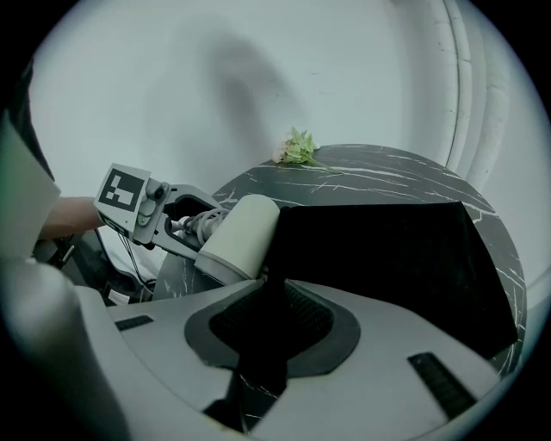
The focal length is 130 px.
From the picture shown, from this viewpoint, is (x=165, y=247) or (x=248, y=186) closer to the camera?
(x=165, y=247)

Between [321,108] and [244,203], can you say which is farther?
[321,108]

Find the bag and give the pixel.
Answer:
[379,250]

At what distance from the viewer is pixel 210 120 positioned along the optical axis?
367 millimetres

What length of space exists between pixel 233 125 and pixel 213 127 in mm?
76

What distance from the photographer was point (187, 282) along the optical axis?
178 millimetres

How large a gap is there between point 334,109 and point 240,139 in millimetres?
391

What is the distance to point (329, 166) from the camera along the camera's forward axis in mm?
330

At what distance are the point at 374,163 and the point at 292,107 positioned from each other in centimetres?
34.6

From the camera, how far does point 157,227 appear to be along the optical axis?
15.4 centimetres

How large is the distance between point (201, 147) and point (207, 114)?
122 millimetres

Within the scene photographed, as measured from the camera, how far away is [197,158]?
432 mm

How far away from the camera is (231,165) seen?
0.481 meters

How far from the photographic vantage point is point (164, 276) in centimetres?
19.8

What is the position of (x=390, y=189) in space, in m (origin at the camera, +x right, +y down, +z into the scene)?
(0.228, -0.058, 0.205)

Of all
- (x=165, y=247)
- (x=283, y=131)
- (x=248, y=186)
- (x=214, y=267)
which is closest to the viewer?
(x=214, y=267)

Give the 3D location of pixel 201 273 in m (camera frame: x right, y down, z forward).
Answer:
(-0.119, 0.088, 0.186)

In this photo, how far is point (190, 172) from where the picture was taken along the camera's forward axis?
0.453 metres
